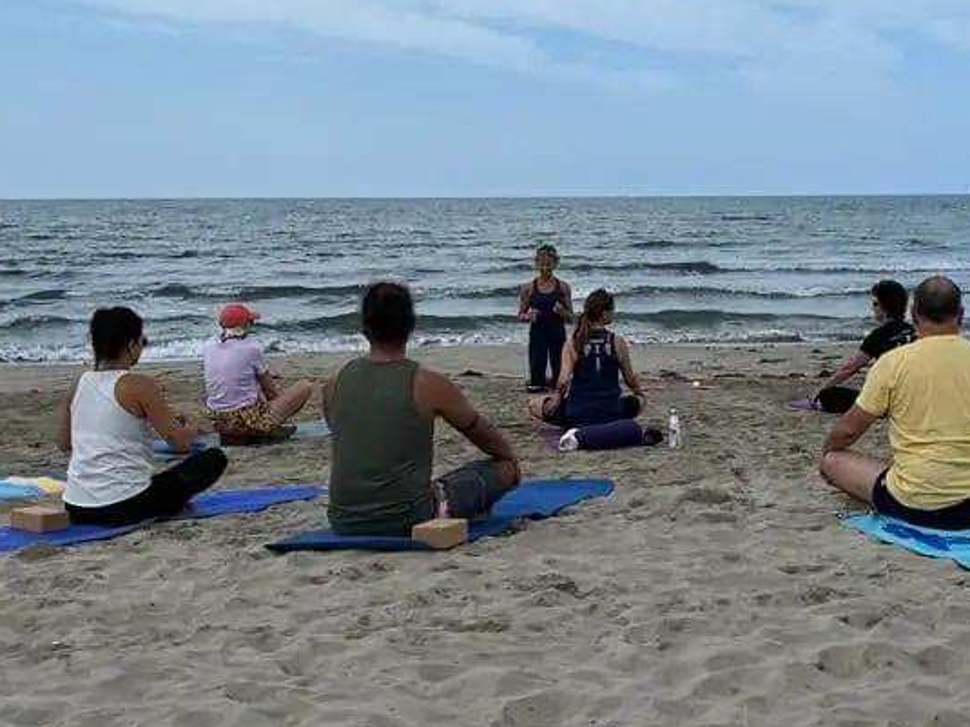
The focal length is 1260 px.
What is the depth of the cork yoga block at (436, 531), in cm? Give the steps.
Edge pixels: (411, 533), (467, 533)
Actual size ≈ 26.7 cm
Size in pixels = 467 − 411 = 56 px
Distance = focal length × actual size ÷ size in pixels = 1260 × 26.7 ÷ 56 = 600.8 cm
